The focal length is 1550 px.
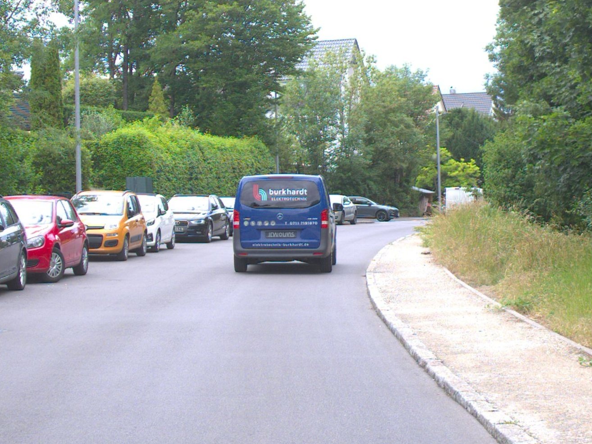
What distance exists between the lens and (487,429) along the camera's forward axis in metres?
10.1

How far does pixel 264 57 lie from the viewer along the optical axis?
74.1 meters

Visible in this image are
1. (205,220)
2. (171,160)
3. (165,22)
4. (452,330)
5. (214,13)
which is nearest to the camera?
(452,330)

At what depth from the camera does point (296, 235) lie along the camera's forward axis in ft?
92.9

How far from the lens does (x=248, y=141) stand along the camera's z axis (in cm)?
6790

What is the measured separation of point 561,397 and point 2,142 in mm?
29245

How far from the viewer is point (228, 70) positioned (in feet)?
253

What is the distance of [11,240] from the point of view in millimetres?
21954

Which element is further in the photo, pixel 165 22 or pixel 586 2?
pixel 165 22

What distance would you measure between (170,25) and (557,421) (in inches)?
2633

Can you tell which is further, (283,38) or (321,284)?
(283,38)

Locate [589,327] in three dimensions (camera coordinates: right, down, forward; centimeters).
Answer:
(282, 101, 1491)

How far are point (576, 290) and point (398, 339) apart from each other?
2.44 metres

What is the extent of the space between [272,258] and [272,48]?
46.9 metres

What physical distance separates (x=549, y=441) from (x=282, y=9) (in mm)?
65346

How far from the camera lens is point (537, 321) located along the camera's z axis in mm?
16968

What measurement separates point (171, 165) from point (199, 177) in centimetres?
433

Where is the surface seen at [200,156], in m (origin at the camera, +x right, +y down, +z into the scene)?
(-3.65, -2.48, 59.05)

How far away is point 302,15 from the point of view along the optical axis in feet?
250

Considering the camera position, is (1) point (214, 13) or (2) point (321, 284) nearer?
(2) point (321, 284)

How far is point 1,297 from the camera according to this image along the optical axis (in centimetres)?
2109

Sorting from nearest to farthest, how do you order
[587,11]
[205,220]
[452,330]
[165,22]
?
[452,330], [587,11], [205,220], [165,22]

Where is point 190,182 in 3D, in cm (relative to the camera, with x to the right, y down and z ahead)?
(-390, -146, 5697)
